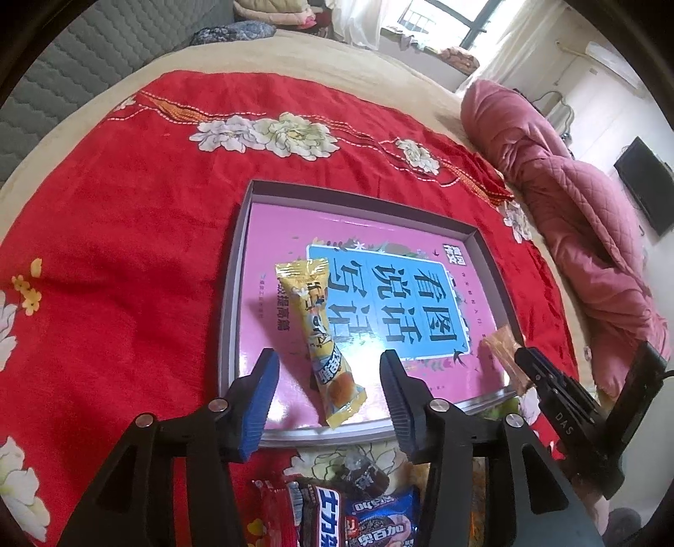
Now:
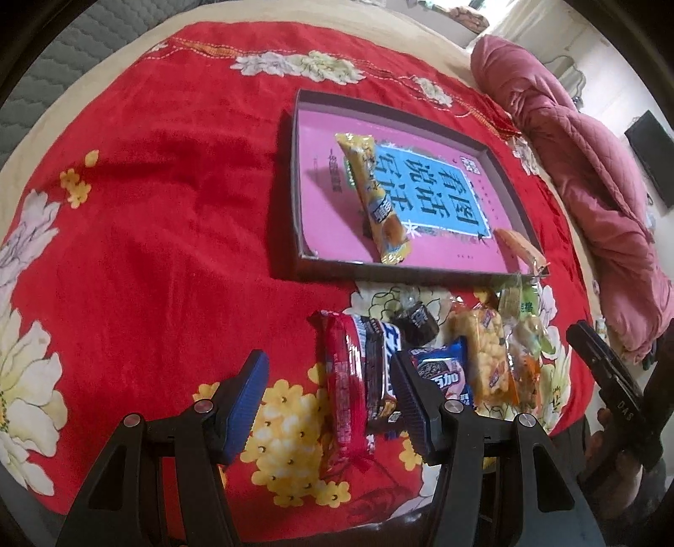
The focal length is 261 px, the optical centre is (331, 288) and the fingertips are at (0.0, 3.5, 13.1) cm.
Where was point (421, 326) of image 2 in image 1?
[366, 488]
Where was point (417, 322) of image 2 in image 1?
[360, 486]
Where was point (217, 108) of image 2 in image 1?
[158, 207]
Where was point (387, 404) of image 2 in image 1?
out of view
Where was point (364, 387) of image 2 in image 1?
out of view
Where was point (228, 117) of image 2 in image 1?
[169, 222]
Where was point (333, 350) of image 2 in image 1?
[267, 519]
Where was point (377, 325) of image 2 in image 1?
[315, 494]
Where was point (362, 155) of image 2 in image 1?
[305, 301]
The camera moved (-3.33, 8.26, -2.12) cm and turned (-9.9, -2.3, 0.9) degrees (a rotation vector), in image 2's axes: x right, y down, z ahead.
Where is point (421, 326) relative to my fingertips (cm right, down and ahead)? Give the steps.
In image 1: (366, 488)
Lens distortion: too large to triangulate
Estimated depth ≈ 17.9 cm
Right of the camera ≈ 6.5 cm
Down from the camera ≈ 2.8 cm
From the fingertips = (right, down, depth) - fingertips = (6.5, 2.8, 17.9) - (0.0, 3.5, 13.1) = (6.5, -0.7, 4.8) cm
Would closing now pinch that exact spot? no
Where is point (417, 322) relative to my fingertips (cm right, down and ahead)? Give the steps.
In image 1: (360, 486)
Lens distortion: too large to triangulate
Estimated depth ≈ 17.8 cm
Right of the camera ≈ 6.1 cm
Down from the camera ≈ 2.5 cm
From the fingertips = (right, down, depth) - fingertips = (6.1, 2.5, 17.8) - (0.0, 3.5, 13.1) = (6.1, -1.0, 4.7) cm
Would closing now pinch that exact spot? no
